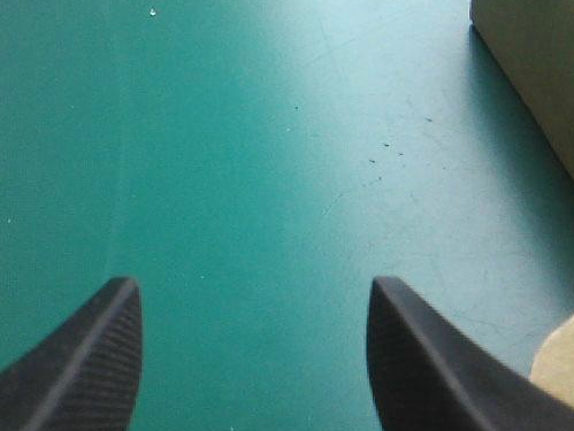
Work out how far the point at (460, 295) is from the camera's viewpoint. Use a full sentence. The distance between the lens and the point at (460, 295) is 0.288 metres.
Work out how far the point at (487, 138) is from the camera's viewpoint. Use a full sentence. The distance between the lens and the point at (487, 138) is 0.326 metres.
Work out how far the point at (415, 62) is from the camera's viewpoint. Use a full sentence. The distance between the lens and the point at (415, 62) is 0.363 metres.
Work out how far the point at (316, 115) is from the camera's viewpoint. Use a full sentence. The distance between the lens and the point at (316, 115) is 0.360 metres.
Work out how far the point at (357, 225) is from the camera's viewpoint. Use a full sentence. The distance between the lens and the point at (357, 225) is 0.317 metres.
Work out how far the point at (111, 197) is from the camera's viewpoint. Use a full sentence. The distance between the lens and the point at (111, 197) is 0.365 metres.
